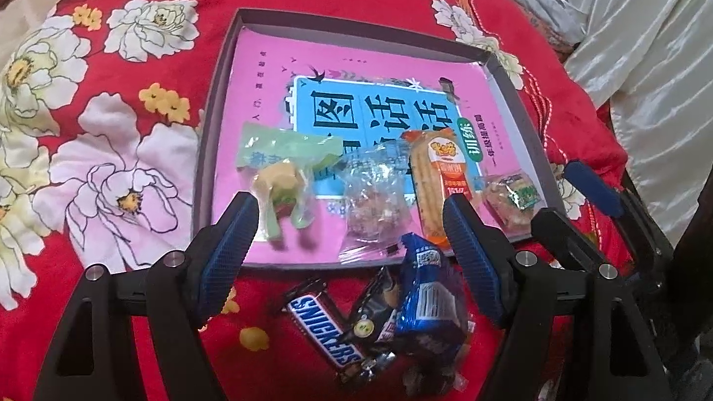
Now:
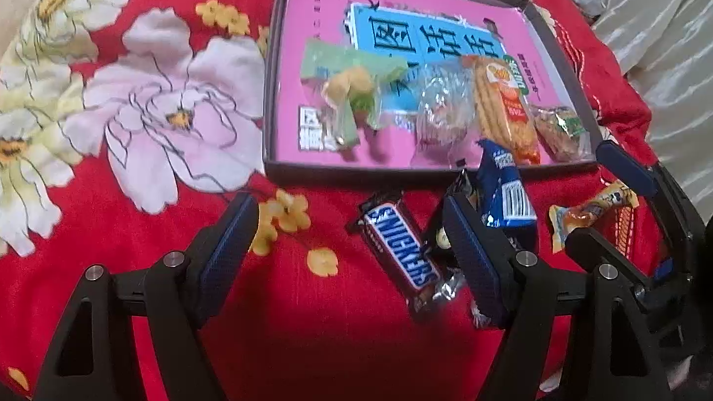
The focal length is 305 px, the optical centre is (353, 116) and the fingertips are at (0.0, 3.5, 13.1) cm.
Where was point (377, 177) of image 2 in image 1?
[298, 271]
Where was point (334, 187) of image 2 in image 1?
[260, 278]
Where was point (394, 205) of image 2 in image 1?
[316, 296]
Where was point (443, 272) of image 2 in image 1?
[366, 353]
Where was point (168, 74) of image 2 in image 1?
[122, 153]
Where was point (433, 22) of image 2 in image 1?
[381, 90]
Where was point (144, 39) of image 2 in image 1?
[96, 122]
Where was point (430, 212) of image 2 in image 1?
[355, 298]
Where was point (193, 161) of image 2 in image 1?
[137, 250]
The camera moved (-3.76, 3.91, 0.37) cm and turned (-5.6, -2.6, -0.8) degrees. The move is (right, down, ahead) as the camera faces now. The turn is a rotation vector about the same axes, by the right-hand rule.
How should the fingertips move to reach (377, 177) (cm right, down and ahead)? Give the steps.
Same point in image 1: (298, 271)
Lens distortion: too large to triangulate
Depth ≈ 15.7 cm
Right of the camera = (x − centre x) × depth ÷ focal length = (377 − 353) × 15.7 ÷ 305 = 1.2 cm
Down from the camera = (y − centre y) × depth ÷ focal length = (177 − 116) × 15.7 ÷ 305 = 3.1 cm
From the fingertips = (right, down, depth) − fingertips = (1.2, 3.1, 15.7) − (0.0, 3.5, 13.1) = (1.2, -0.4, 2.6) cm
Would the fingertips close on that exact spot? no
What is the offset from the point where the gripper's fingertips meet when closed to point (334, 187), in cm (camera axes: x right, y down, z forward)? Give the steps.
Same point in image 1: (260, 278)
Lens distortion: too large to triangulate
Depth ≈ 16.0 cm
Right of the camera = (x − centre x) × depth ÷ focal length = (334 − 353) × 16.0 ÷ 305 = -1.0 cm
Down from the camera = (y − centre y) × depth ÷ focal length = (187 − 116) × 16.0 ÷ 305 = 3.7 cm
From the fingertips = (right, down, depth) − fingertips = (-1.0, 3.7, 16.0) − (0.0, 3.5, 13.1) = (-1.0, 0.2, 2.9) cm
Would the fingertips close on that exact spot? no
